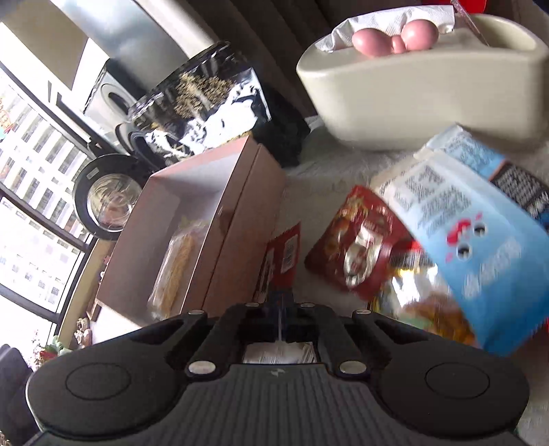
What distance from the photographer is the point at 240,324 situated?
83 mm

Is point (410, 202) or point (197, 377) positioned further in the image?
point (410, 202)

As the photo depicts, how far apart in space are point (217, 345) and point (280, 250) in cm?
15.3

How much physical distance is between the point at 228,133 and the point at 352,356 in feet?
0.890

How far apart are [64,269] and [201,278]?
2.395 m

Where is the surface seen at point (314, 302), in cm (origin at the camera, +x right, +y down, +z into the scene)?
(2.8, 5.4, 19.0)

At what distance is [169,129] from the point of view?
313mm

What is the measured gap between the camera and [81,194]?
3.245 feet

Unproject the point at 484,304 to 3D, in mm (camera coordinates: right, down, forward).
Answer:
(86, 30, 77)

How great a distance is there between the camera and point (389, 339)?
6.6 cm

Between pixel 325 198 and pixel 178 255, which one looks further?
pixel 178 255

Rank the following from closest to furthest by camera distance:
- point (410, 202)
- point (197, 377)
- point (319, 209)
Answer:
1. point (197, 377)
2. point (410, 202)
3. point (319, 209)

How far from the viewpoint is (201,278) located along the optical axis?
177 millimetres

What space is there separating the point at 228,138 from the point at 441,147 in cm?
22.5

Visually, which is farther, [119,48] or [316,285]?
[119,48]

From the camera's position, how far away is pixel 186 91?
0.247 metres

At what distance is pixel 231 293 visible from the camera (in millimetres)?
198

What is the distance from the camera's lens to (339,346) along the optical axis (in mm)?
66

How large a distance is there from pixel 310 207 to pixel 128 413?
0.222m

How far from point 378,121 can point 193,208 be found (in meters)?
0.263

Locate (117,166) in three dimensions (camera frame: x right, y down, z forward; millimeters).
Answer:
(-768, -312, 1034)

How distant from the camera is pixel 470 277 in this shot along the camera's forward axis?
8.8 cm

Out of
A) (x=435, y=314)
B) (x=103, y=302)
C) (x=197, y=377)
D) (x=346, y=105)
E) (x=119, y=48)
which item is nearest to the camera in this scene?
(x=197, y=377)
